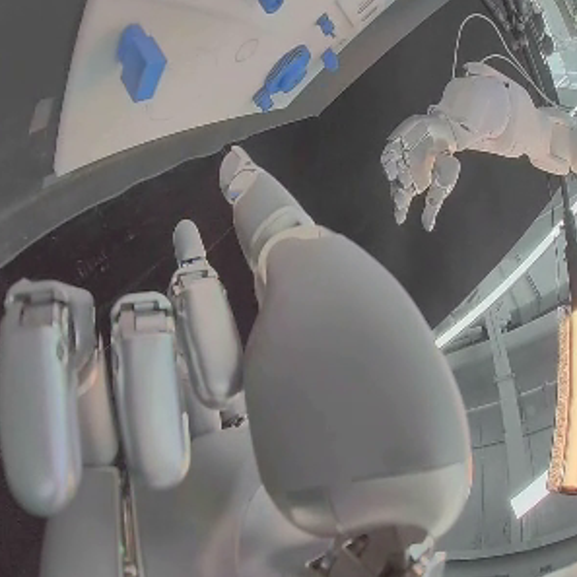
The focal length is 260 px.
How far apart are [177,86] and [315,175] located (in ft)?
3.334

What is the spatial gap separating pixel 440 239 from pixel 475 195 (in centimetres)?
26.6

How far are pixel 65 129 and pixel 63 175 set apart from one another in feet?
0.171

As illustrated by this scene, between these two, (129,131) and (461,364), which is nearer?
(129,131)

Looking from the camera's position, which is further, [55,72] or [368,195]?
[368,195]

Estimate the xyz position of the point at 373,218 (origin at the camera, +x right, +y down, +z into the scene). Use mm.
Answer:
(407, -260, 1191)

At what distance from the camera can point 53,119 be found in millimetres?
92

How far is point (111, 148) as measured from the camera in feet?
0.503

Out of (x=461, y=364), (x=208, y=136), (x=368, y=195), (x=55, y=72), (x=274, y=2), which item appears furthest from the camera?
(x=461, y=364)

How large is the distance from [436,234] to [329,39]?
1.166 m

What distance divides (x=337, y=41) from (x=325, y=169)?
2.669 feet

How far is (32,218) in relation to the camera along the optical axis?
0.132 m

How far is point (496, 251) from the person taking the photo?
1.231 metres

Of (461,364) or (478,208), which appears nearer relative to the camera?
(478,208)

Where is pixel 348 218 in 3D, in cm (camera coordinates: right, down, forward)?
(28.4, -26.0, 119.6)

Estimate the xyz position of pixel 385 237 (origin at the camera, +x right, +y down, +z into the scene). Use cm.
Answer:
(47.6, -19.3, 122.9)

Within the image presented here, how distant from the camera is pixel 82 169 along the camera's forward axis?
15.4 centimetres

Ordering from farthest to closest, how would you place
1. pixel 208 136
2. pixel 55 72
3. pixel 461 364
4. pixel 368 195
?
pixel 461 364 > pixel 368 195 > pixel 208 136 > pixel 55 72

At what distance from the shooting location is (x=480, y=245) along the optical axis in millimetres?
1222

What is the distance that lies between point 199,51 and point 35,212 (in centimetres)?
15.3

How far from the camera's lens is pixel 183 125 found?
219 mm

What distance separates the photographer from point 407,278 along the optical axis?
1.309m

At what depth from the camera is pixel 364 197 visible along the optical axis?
114.9 cm
